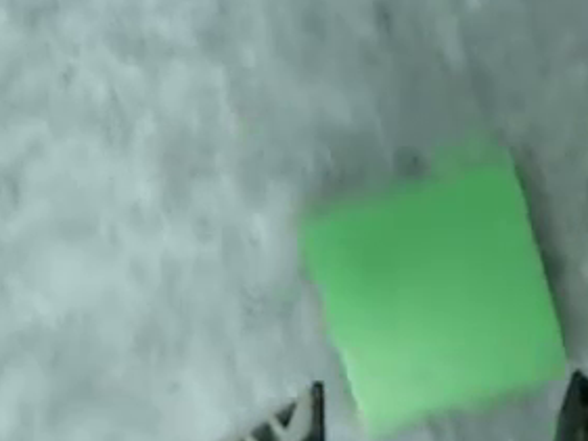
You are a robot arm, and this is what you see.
Prompt: Depth of the spot at [227, 57] from the viewer? Report lengths in cm.
Response: 18.1 cm

Prompt: How far is the spot at [532, 118] to the spot at [91, 166]? Report lengths in cm.
Response: 8.3 cm

Prompt: Would you say the spot at [532, 118] sits under 30 cm away from the camera? (yes/no)
Response: yes

Prompt: How far away does the spot at [291, 214] sit from the point where this was shot? Report lengths in cm.
Response: 18.0 cm

Prompt: Let me know whether the spot at [268, 109] is farther from the camera than 8.7 cm. (yes/no)
Response: yes

Prompt: Depth to the spot at [91, 166], please. Report lengths in cm.
Response: 18.6 cm

